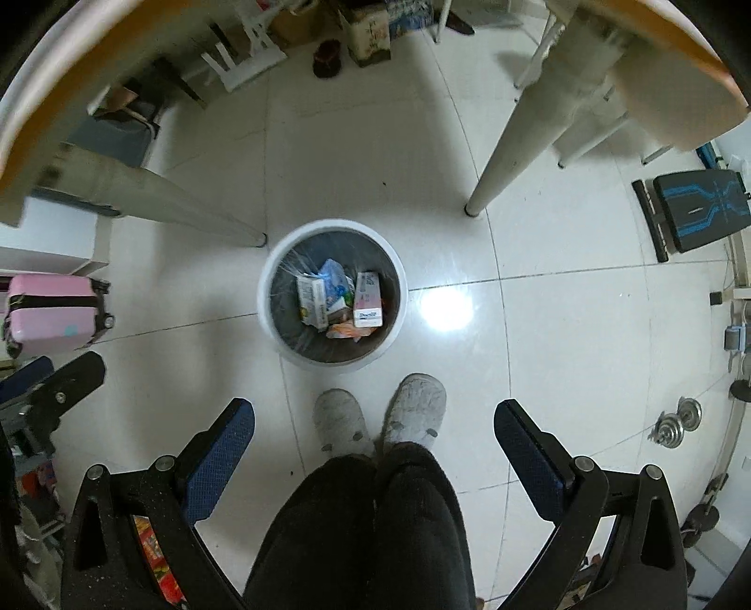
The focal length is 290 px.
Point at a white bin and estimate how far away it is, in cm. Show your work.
Location: (265, 290)
Endpoints: (328, 368), (337, 218)
Span in pixels = √((337 − 328)² + (368 − 218)²) = 150 px
Actual span ≈ 23.6 cm
Depth = focal length × actual span ÷ span in pixels = 290 × 23.6 ÷ 150 = 45.6 cm
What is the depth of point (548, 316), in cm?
66.0
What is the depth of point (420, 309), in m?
0.688
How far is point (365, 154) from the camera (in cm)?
69.0
